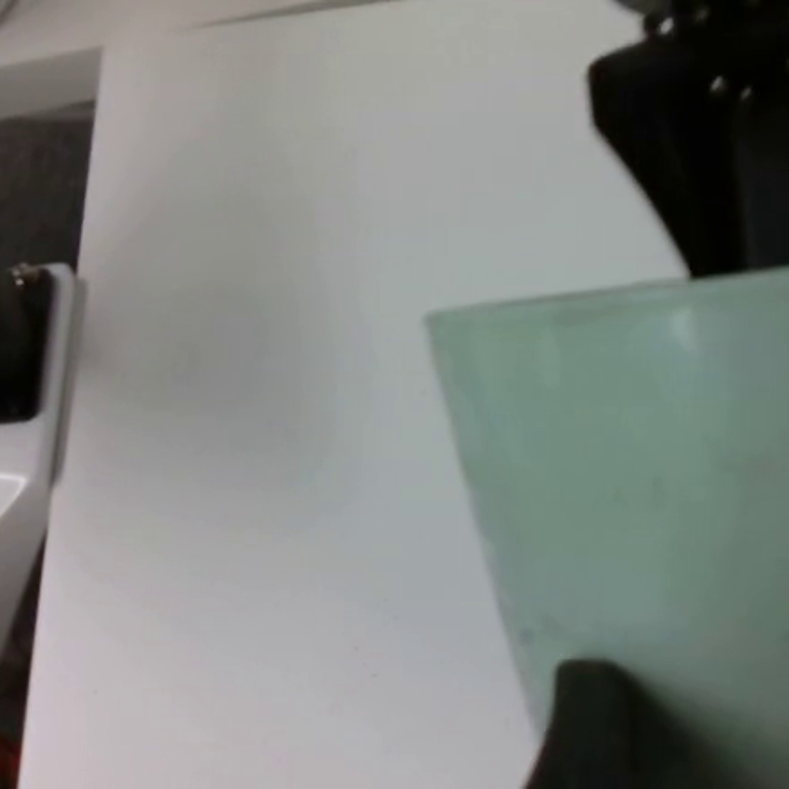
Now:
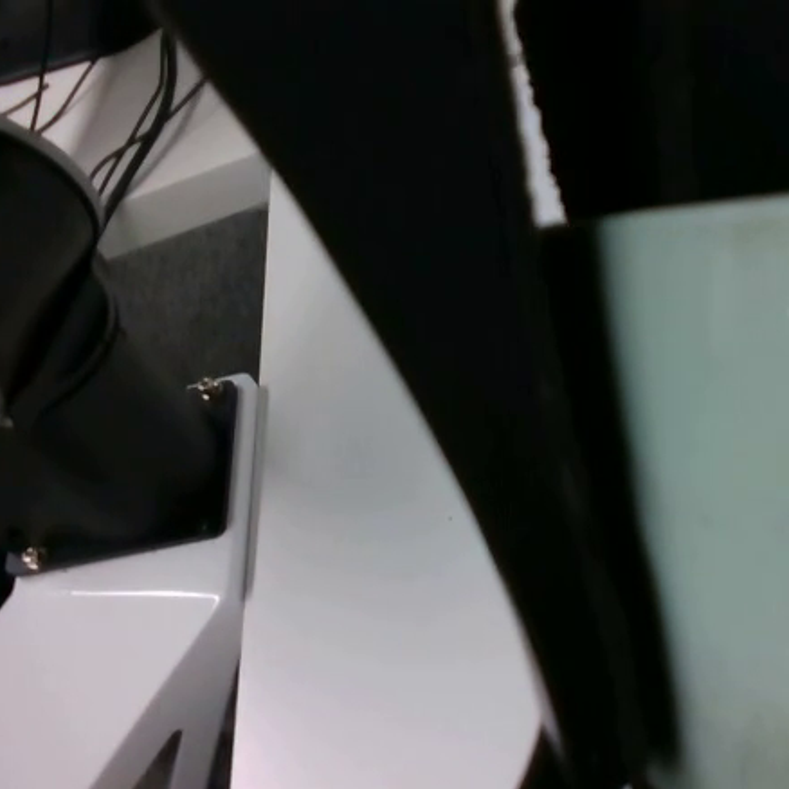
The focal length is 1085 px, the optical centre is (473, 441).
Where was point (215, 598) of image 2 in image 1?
[20, 481]
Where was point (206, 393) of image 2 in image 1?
[21, 279]
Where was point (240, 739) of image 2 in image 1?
[44, 618]
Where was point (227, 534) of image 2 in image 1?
[38, 418]
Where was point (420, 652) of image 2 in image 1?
[231, 541]
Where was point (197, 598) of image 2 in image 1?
[1, 480]
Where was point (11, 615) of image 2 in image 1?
out of view
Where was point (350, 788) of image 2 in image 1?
[154, 662]
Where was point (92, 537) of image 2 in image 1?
out of view
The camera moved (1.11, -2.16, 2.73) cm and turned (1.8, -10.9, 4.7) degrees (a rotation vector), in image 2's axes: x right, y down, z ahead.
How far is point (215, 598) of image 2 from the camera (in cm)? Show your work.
Match in image 1: (20, 481)
Lens distortion: small
With the camera's turn undone = (20, 481) rotated by (-1.8, 10.9, -4.7) degrees = (252, 539)
Disparity in y = 539 - 598 = -59 px
Pixels from centre = 539 - 441 = 98 px
Depth = (focal length * move down - pixels from centre * move ahead) / disparity = (1085 * (-2.16) - 98 * 2.73) / (-59) = (-2343.6 - 267.54) / (-59) = -2611.14 / (-59) = 44.3 cm
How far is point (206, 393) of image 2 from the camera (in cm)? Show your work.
Match in image 1: (21, 279)
Lens distortion: small
With the camera's turn undone = (21, 279) rotated by (-1.8, 10.9, -4.7) degrees = (240, 349)
Disparity in y = 349 - 393 = -44 px
Pixels from centre = 349 - 441 = -92 px
Depth = (focal length * move down - pixels from centre * move ahead) / disparity = (1085 * (-2.16) - (-92) * 2.73) / (-44) = (-2343.6 - (-251.16)) / (-44) = -2092.44 / (-44) = 47.6 cm
